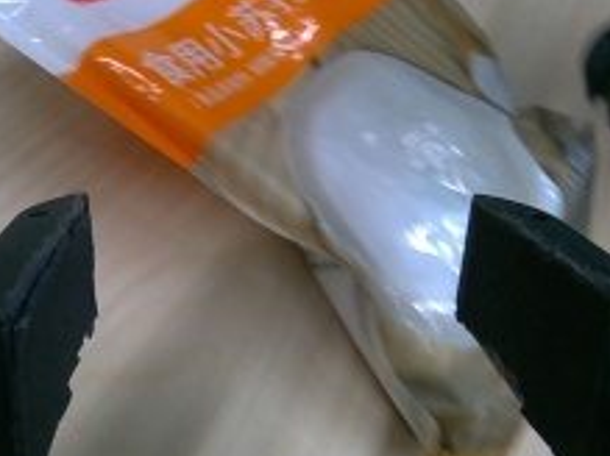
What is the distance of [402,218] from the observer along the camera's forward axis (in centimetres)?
15.4

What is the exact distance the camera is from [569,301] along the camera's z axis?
8.1 centimetres

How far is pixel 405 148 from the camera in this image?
169 millimetres

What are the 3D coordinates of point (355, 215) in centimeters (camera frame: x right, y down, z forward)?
(1.1, -0.3, 14.8)

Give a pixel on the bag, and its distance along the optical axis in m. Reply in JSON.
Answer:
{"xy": [332, 115], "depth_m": 0.166}

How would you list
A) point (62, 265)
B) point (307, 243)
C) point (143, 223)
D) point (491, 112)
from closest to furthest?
point (62, 265) → point (307, 243) → point (143, 223) → point (491, 112)

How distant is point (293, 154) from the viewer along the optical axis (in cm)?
15.2

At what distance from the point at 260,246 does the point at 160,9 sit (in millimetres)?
72

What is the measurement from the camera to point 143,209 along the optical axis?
16.6cm

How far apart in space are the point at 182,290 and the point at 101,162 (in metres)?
0.045

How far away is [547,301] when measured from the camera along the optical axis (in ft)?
0.280

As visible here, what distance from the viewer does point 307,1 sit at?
186mm

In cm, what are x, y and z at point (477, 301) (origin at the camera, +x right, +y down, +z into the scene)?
(2.7, 1.2, 10.2)

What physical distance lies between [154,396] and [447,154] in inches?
4.01

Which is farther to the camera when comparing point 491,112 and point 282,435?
point 491,112

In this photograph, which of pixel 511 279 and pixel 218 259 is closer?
pixel 511 279

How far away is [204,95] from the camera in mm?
150

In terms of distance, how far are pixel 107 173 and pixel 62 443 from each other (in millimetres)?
73
